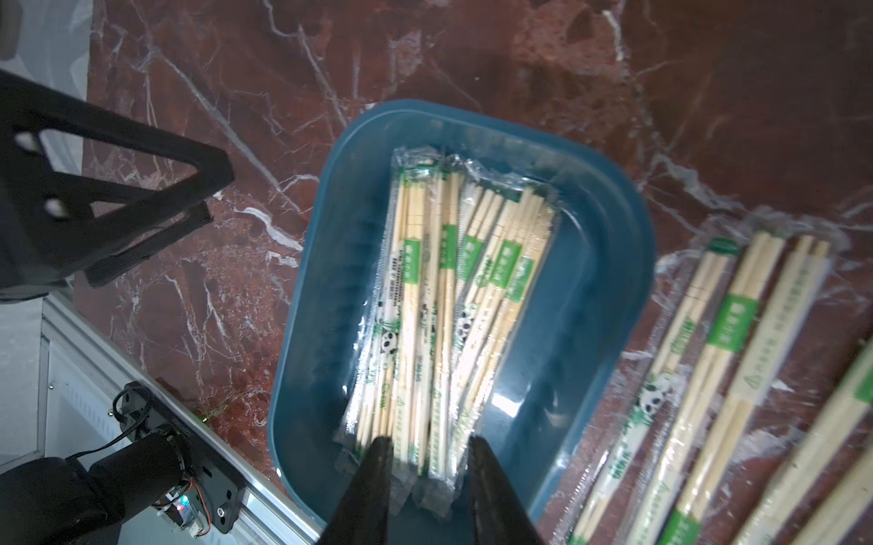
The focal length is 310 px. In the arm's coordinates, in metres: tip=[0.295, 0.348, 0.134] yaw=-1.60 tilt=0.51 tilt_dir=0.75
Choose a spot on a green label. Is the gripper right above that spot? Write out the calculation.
Green label: pixel (738, 307)
Spot straight below the gripper: (493, 338)
Error right in the picture ≈ 0.123 m
Error up in the picture ≈ 0.029 m
Picture right, in the arm's axes = (cos(yaw), sin(yaw)) = (cos(-1.60), sin(-1.60)) = (-0.029, -1.000)
Picture up, in the arm's axes = (-sin(yaw), cos(yaw)) = (1.000, -0.029)
Move = error right · picture right + error up · picture up = 0.123 · (-0.029, -1.000) + 0.029 · (1.000, -0.029) = (0.025, -0.124) m
Target = tip + move = (0.295, 0.348) + (0.025, -0.124) = (0.320, 0.224) m
Distance to move = √(0.025² + (-0.124)²) = 0.126 m
Lined up (within 0.02 m)? 0.126 ≥ 0.02, so no
